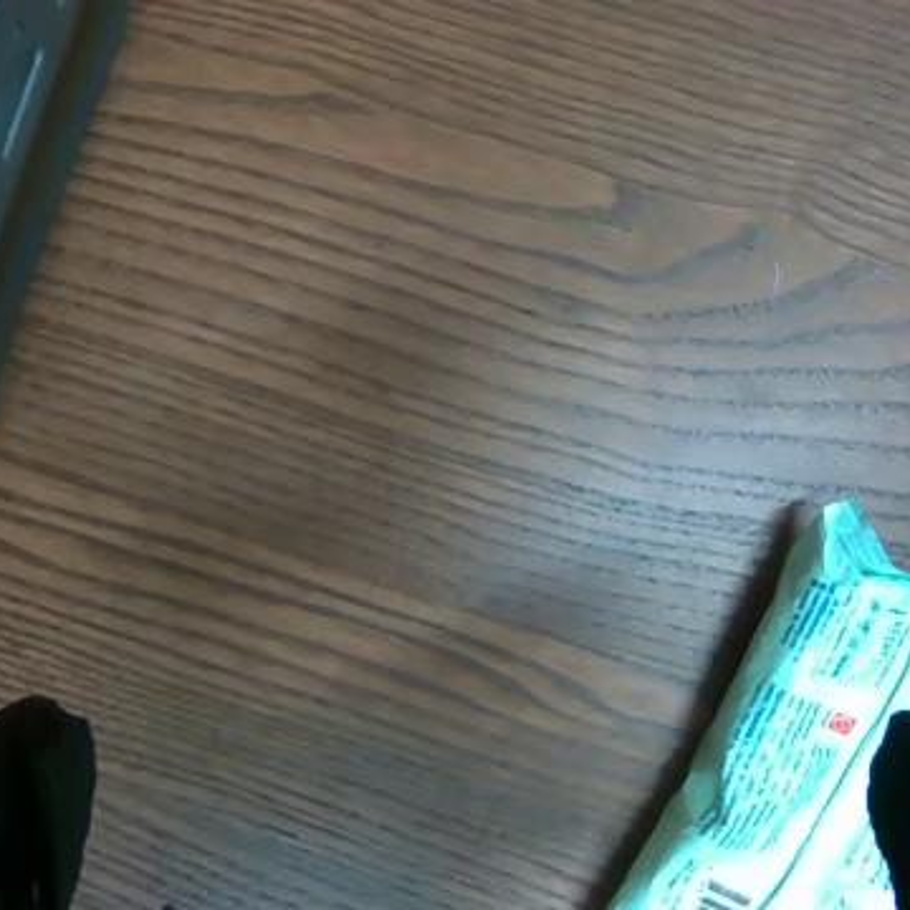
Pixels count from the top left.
The straight-line distance between the gripper tips and the teal packet is 5.0 inches.
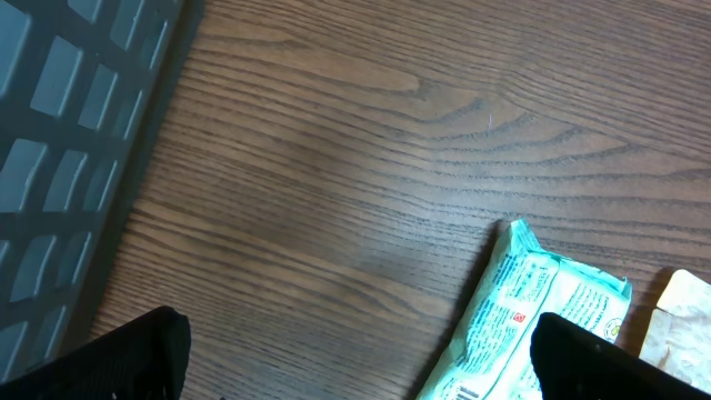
The straight-line distance between the gripper tips and the teal packet is 5.0 inches.
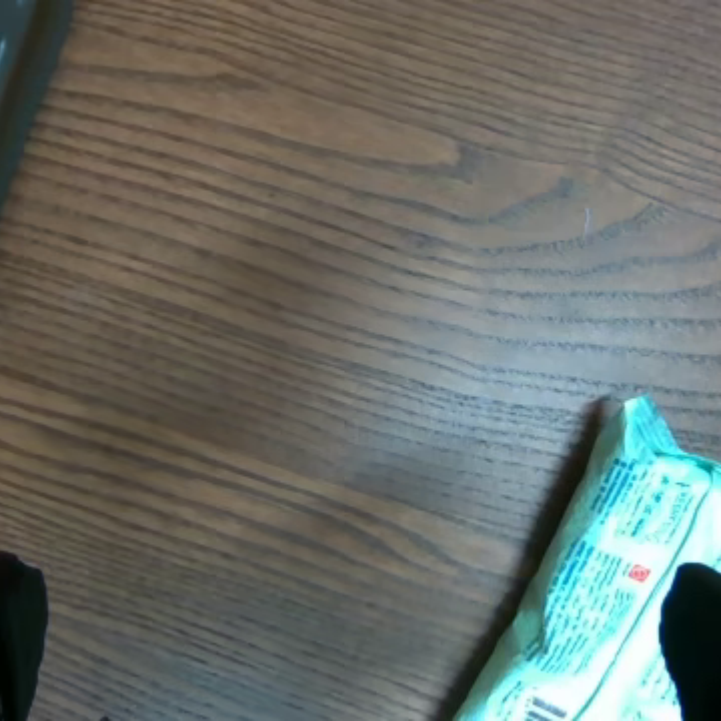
The straight-line distance between the gripper tips and the teal packet is 5.0 inches.
